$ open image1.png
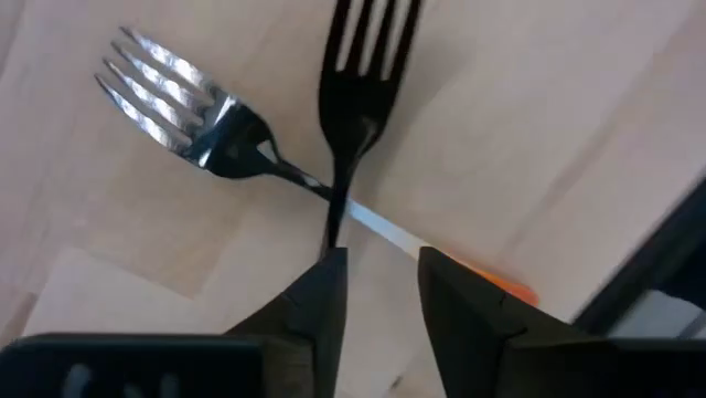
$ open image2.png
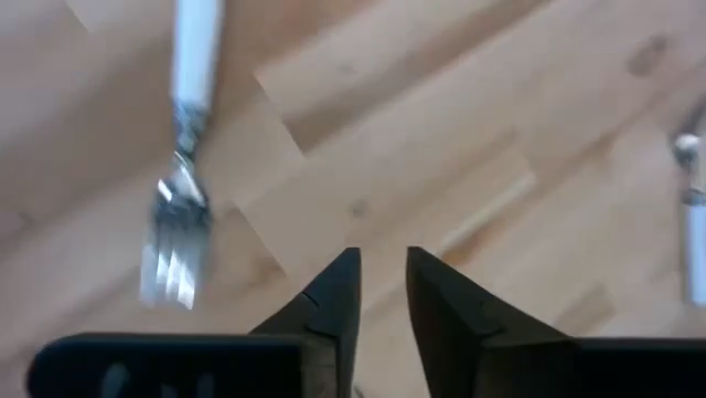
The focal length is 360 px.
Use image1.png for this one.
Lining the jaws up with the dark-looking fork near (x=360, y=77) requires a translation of 0.9 cm left and 5.4 cm up.
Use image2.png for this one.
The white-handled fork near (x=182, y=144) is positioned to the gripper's left.
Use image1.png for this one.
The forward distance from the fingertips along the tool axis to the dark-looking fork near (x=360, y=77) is 1.5 cm.
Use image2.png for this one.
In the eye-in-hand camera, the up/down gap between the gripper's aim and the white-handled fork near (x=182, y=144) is 2.5 cm up.
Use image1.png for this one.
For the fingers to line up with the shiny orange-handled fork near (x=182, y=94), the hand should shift 5.7 cm left.
